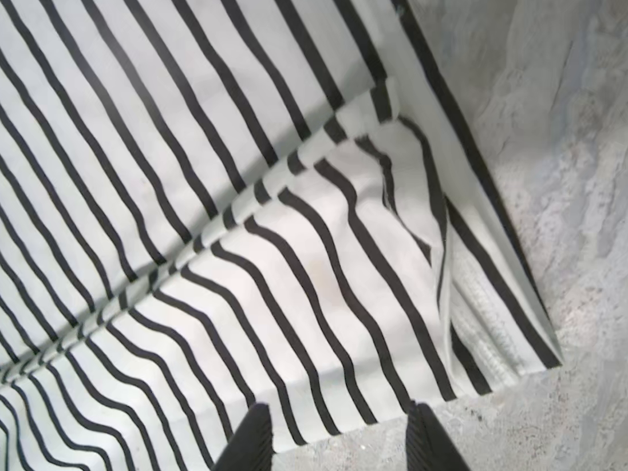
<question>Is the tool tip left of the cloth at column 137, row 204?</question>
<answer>no</answer>
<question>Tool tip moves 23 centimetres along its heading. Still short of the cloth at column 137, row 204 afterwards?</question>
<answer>no</answer>
